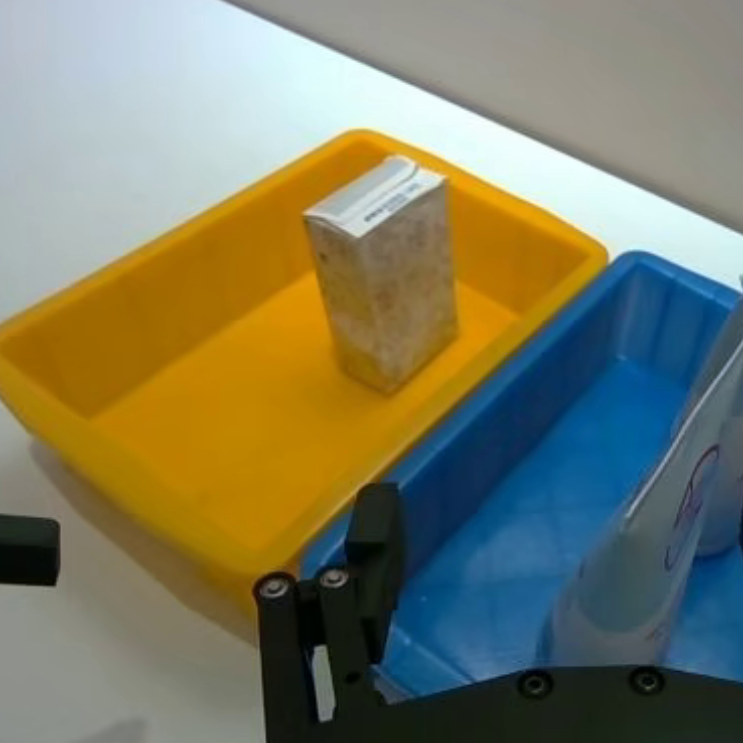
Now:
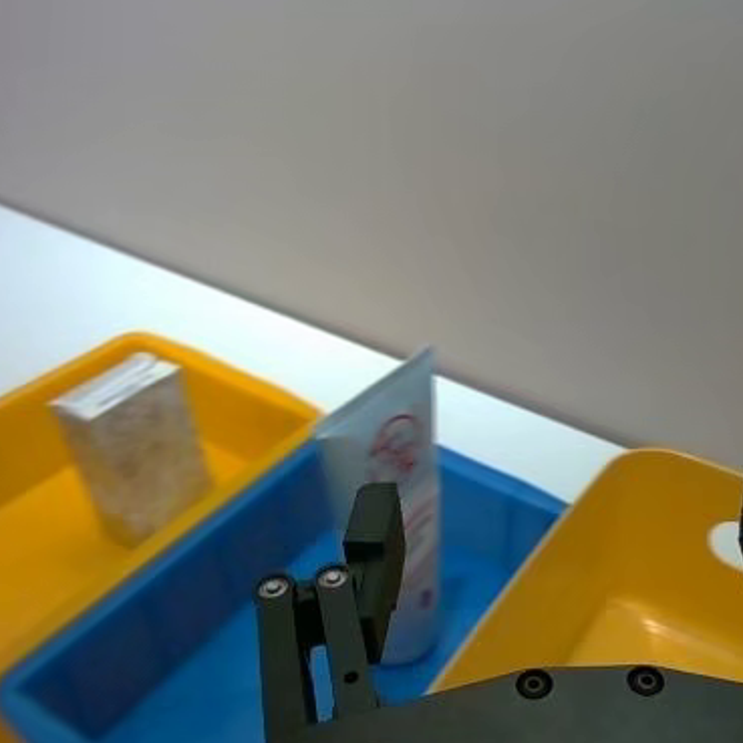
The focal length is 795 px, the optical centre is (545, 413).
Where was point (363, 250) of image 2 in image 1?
[616, 43]
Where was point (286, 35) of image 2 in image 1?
out of view
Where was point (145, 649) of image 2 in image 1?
[428, 521]
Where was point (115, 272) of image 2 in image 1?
[298, 58]
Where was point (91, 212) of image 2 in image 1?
out of view
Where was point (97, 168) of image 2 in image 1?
out of view
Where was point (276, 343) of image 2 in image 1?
[492, 155]
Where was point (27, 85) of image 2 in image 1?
out of view
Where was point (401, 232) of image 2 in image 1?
[674, 21]
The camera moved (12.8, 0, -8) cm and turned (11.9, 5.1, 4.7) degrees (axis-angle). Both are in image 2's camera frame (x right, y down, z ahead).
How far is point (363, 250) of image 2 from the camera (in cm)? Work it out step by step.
Match in image 1: (616, 43)
Lens distortion: small
With the camera's turn undone = (616, 43) rotated by (-11.9, -5.1, -4.7) degrees = (521, 228)
Disparity in x = 521 - 363 = 158 px
Pixels from centre = 521 - 545 = -24 px
Depth = (focal length · move right - pixels from centre · move ahead) / disparity = (795 · 12.8 - (-24) · (-8)) / 158 = (10176 - 192) / 158 = 9984 / 158 = 63.2 cm
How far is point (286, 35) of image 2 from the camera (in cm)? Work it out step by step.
Match in image 1: out of view, so can't triangulate
Estimated depth ≈ 55.4 cm
